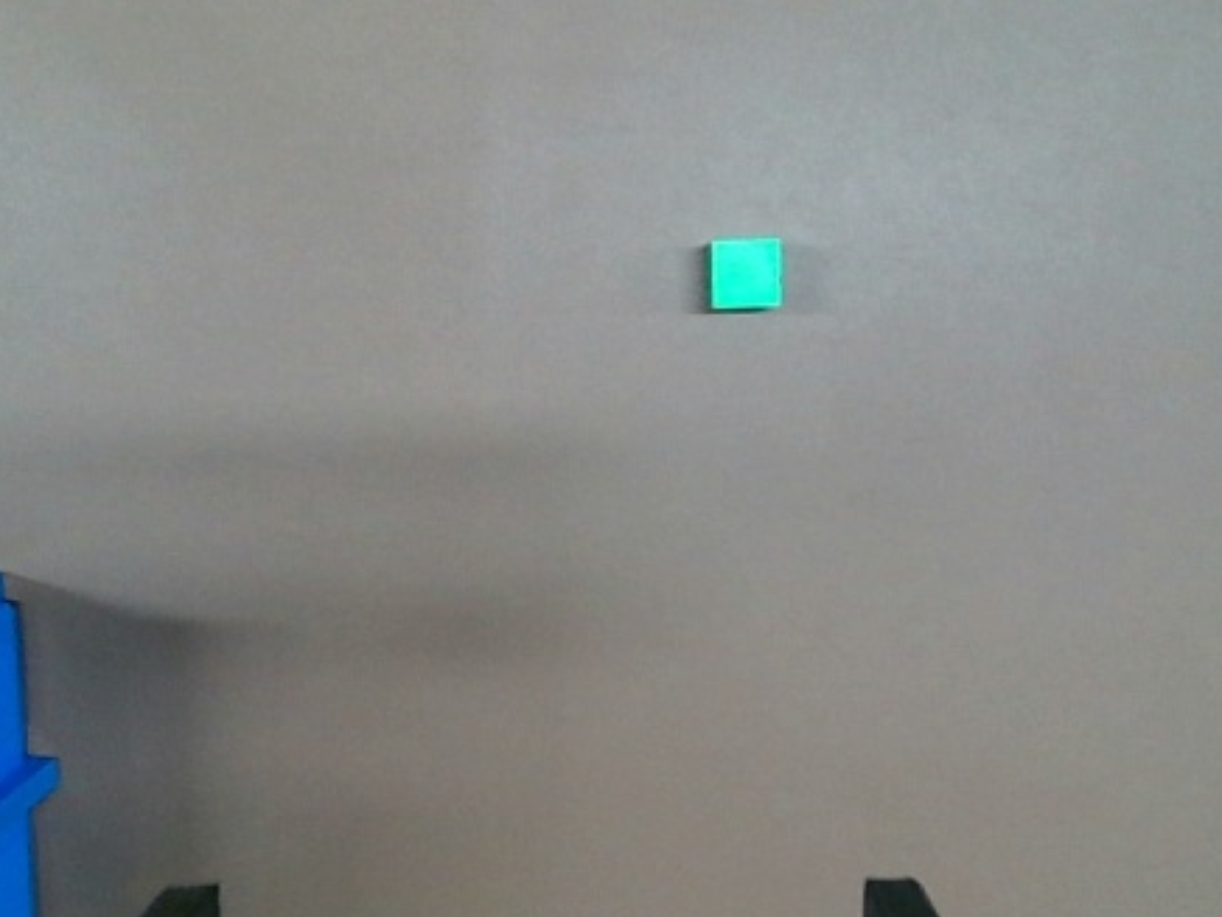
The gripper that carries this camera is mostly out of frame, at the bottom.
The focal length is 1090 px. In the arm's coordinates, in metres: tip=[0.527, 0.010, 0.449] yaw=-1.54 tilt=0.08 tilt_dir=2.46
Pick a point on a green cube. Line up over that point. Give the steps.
Green cube: pixel (744, 265)
Going straight down, the gripper lands at: (632, 471)
Error right in the image ≈ 0.058 m
Error up in the image ≈ 0.111 m
Image right, in the arm's axes = (cos(yaw), sin(yaw)) = (cos(-1.54), sin(-1.54)) = (0.031, -1.000)
Image up, in the arm's axes = (-sin(yaw), cos(yaw)) = (1.000, 0.031)
Move = error right × image right + error up × image up = 0.058 × (0.031, -1.000) + 0.111 × (1.000, 0.031) = (0.113, -0.055) m
Target = tip + move = (0.527, 0.010) + (0.113, -0.055) = (0.640, -0.045) m
Length of the move = √(0.113² + (-0.055)²) = 0.126 m
Lined up already (within 0.02 m)? 0.126 ≥ 0.02, so no
